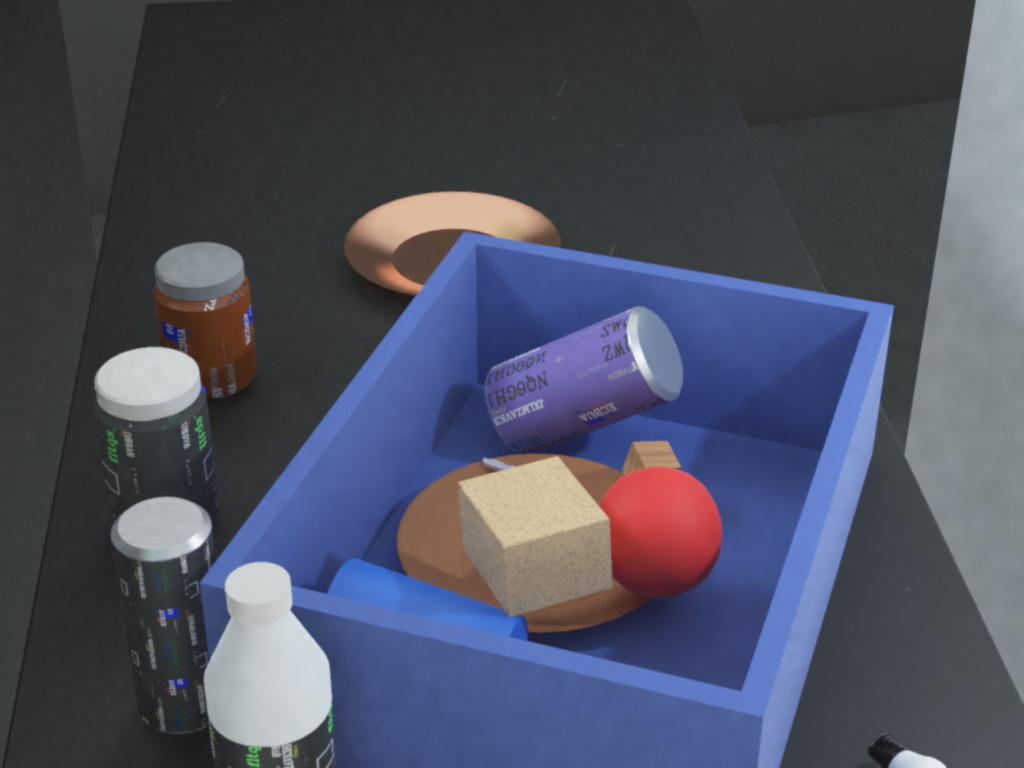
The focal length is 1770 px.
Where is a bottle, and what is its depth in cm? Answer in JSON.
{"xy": [268, 680], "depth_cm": 82.6}
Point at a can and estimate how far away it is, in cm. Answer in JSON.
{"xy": [165, 608], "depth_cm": 94.4}
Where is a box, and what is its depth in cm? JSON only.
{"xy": [535, 536], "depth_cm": 97.2}
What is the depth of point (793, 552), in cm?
94.8
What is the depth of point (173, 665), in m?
0.97
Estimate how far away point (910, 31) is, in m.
3.76
